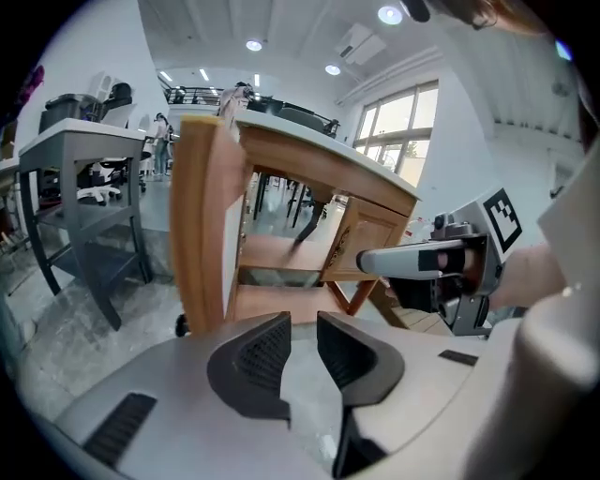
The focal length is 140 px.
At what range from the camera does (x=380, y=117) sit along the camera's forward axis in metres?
3.668

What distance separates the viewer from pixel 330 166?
0.305 meters

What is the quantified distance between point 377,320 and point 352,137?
6.354m

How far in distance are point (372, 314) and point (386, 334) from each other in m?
1.058

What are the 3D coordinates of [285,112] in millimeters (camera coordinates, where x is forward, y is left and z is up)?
(714, 108, 814)

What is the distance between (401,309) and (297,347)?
778 millimetres

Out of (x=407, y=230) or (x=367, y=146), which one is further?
(x=367, y=146)

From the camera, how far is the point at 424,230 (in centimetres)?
159.0

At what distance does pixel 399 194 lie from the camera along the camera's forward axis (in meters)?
0.398

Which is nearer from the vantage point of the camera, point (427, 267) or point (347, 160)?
point (427, 267)

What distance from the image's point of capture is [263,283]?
848mm

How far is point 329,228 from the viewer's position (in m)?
1.601

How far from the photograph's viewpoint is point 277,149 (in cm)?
26.0

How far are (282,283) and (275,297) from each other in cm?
22.4

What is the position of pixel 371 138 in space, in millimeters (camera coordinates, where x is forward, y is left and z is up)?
(3967, -2386, 3553)

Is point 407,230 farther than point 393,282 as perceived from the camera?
Yes

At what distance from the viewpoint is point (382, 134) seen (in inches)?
136.05

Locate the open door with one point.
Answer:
(202, 217)
